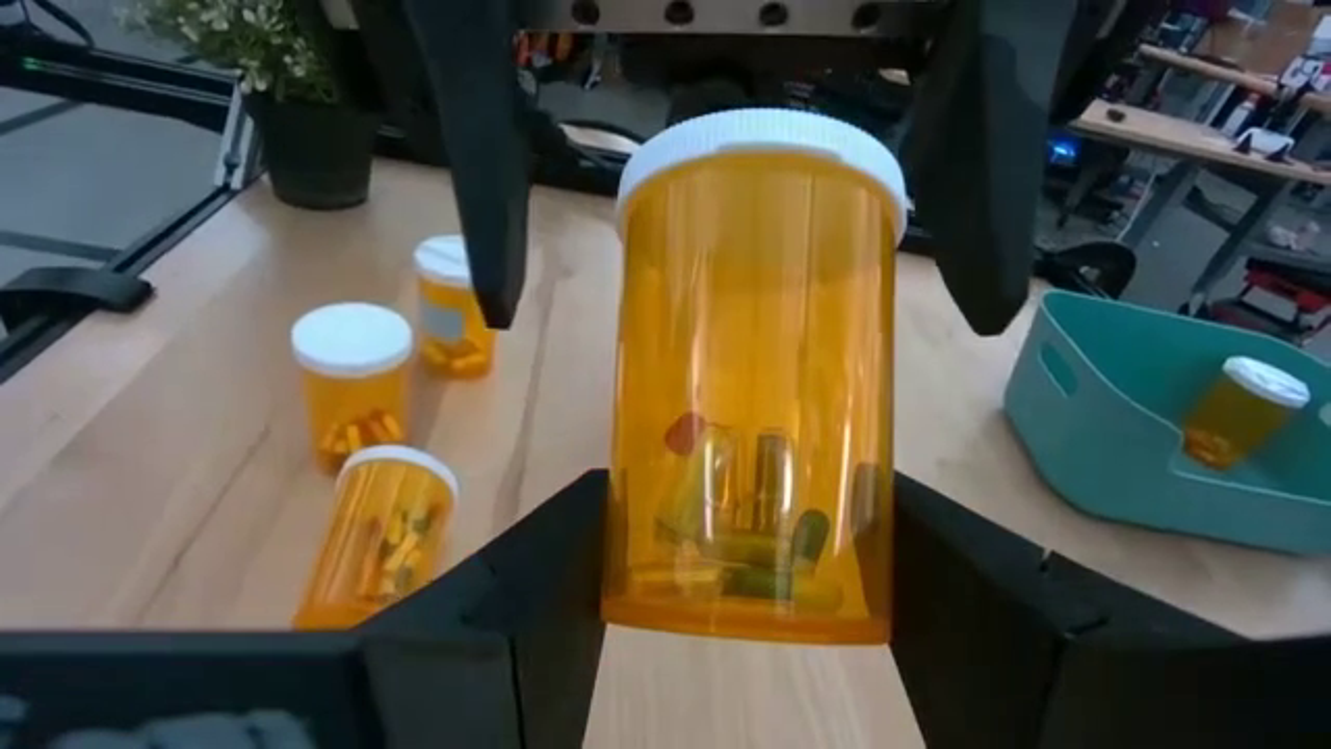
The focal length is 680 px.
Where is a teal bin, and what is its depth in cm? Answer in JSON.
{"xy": [1119, 363], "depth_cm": 46.2}
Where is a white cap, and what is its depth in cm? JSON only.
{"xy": [348, 336], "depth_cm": 27.0}
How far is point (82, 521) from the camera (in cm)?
25.2
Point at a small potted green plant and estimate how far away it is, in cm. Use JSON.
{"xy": [242, 34], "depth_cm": 35.8}
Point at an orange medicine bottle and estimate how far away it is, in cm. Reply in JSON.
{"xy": [764, 204], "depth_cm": 8.8}
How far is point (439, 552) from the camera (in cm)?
26.9
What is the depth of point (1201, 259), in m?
3.19
